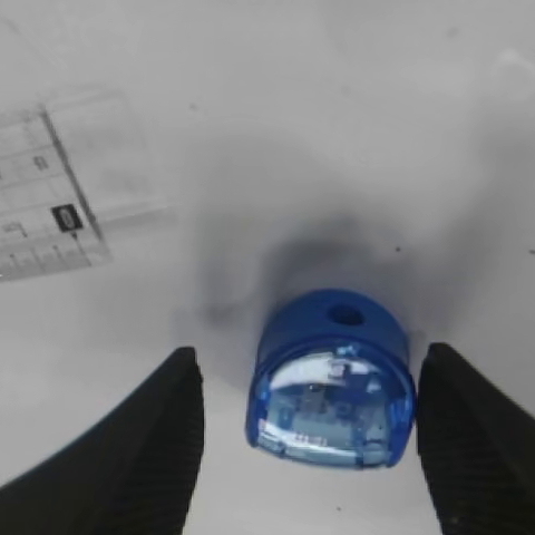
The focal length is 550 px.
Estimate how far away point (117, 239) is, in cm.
12.4
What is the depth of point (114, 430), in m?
0.084
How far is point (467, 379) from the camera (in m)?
0.099
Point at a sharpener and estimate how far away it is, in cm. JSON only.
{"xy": [332, 382], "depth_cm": 11.5}
